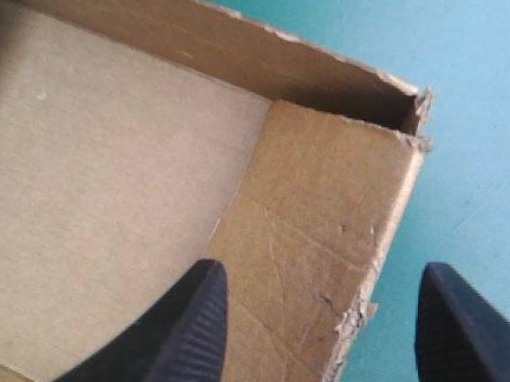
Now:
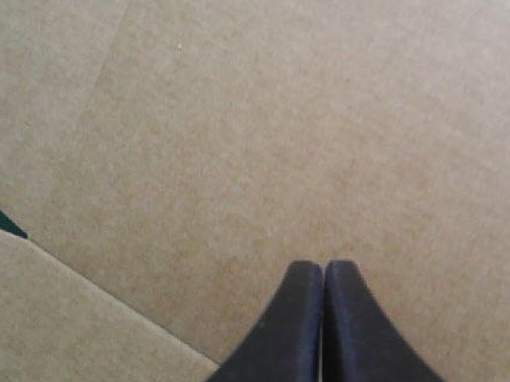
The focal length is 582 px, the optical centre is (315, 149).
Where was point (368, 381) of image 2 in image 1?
on the gripper
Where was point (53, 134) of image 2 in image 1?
out of view
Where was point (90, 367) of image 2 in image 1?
out of view
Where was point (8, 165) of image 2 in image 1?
out of view
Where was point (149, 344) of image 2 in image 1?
out of view
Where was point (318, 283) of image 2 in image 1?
on the gripper
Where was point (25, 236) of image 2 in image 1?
out of view
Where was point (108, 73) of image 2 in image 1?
out of view
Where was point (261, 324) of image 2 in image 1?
on the gripper
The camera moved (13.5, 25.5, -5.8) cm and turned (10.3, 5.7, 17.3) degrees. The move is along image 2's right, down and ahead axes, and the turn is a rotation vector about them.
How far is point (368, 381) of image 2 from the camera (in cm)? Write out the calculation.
Same point in image 1: it moves with the camera, so can't triangulate
Depth ≈ 7.6 cm
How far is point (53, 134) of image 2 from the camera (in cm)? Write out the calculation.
Same point in image 1: out of view, so can't triangulate
Depth ≈ 25.6 cm
